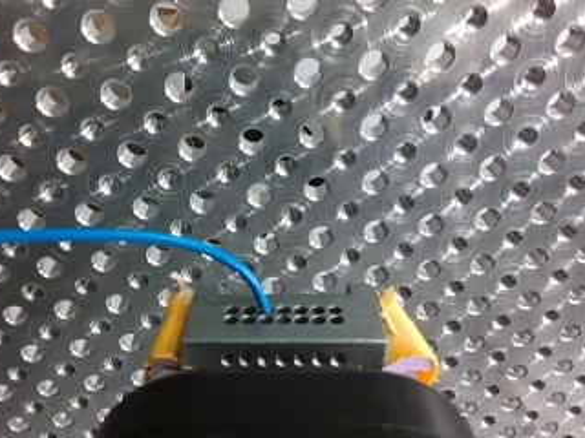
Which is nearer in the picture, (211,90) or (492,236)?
(211,90)

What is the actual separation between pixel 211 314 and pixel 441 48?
0.109 metres

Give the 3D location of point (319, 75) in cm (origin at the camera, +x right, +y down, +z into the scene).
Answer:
(0.8, -4.5, 17.3)

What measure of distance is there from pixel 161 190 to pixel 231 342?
0.088 metres

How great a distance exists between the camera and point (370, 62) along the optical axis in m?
0.173

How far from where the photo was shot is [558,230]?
0.209m

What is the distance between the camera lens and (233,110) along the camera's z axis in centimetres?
17.7

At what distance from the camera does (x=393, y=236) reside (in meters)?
0.205

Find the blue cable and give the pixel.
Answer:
[68,238]

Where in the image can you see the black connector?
(284, 345)

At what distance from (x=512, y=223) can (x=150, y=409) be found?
162mm

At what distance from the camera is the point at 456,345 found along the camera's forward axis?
234mm

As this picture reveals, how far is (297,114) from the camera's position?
0.179 metres

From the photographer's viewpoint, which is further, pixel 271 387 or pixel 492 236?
pixel 492 236

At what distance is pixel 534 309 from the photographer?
0.227 metres

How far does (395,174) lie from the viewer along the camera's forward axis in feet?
0.631

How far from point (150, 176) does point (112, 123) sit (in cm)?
2.1

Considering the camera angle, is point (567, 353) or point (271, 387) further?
point (567, 353)

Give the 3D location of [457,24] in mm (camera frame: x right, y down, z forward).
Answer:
(49, -58, 169)
